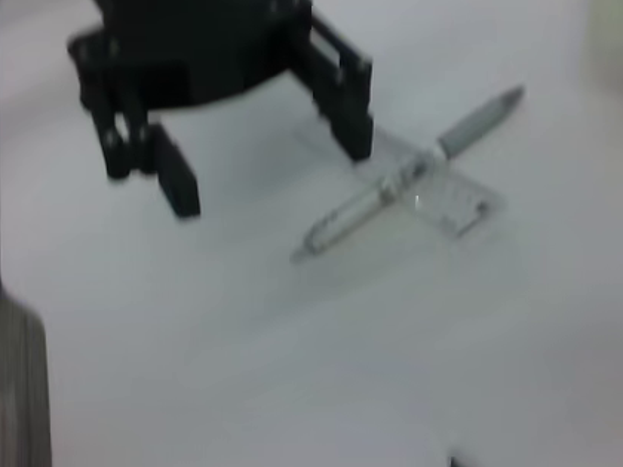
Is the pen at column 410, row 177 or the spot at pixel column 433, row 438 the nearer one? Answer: the spot at pixel column 433, row 438
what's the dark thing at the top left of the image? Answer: part of the black gripper
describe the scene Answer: Blurry view of a white surface with a slim grey-and-clear item lying across a flat piece of see-through plastic. Black gripper parts hang in from the top. Bits of other objects are cut off at the left, top-right and bottom edges.
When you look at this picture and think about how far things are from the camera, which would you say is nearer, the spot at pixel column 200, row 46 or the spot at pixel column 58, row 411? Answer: the spot at pixel column 200, row 46
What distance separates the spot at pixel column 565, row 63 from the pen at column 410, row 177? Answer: 11 centimeters
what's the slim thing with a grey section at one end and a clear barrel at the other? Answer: looks like a pen
